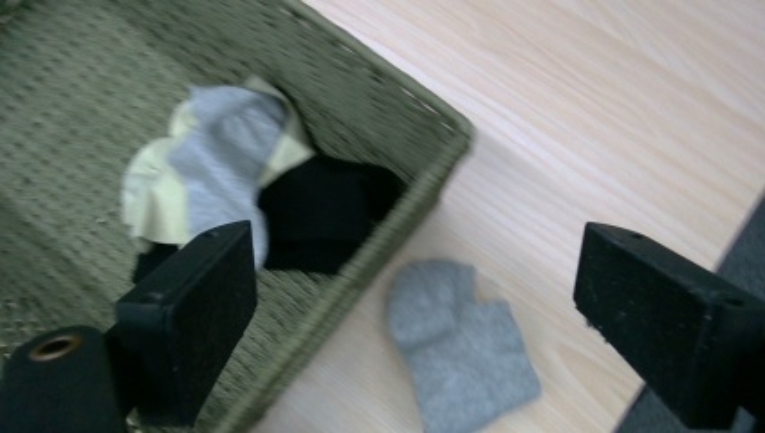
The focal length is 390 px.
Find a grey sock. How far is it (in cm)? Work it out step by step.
Location: (455, 334)
Edge pixels: (406, 361), (513, 321)
Size in pixels = √((513 − 406)² + (361 − 321)²) = 114 px
Real size ≈ 8.0 cm
Distance from the camera = focal length × real size / size in pixels = 390 × 8.0 / 114 = 27.4 cm
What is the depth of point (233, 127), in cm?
25.9
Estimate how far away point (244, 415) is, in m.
0.178
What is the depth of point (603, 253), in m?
0.086
